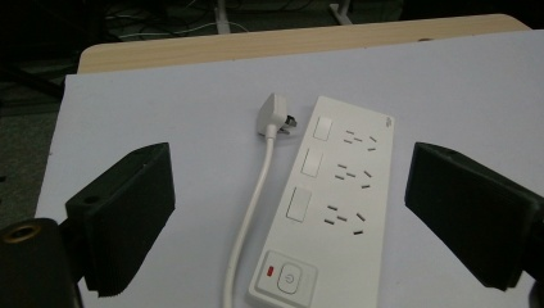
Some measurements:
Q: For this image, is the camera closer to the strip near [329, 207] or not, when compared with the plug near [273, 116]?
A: yes
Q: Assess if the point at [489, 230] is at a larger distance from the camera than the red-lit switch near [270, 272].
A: no
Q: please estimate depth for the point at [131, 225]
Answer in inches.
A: 2.8 in
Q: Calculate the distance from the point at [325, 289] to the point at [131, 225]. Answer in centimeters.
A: 15.6 cm
